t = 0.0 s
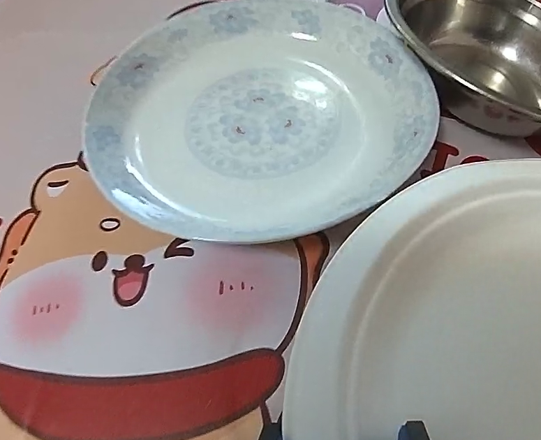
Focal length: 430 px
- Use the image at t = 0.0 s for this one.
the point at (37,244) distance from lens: 207 millimeters
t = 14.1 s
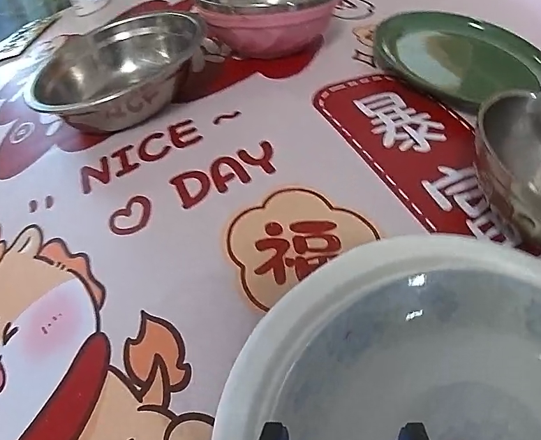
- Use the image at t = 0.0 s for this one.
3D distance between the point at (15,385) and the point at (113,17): 278 millimeters
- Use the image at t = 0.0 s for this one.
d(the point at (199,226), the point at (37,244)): 100 millimeters
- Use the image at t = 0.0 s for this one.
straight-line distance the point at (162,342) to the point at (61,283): 64 millimeters
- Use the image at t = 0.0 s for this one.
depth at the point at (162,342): 178 millimeters
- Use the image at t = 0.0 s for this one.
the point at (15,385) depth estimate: 171 millimeters
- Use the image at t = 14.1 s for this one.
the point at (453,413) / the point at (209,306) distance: 133 millimeters
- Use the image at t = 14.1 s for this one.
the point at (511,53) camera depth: 359 millimeters
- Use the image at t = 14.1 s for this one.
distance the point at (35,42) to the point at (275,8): 403 millimeters
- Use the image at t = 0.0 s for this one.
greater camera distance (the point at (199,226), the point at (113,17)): The point at (113,17)
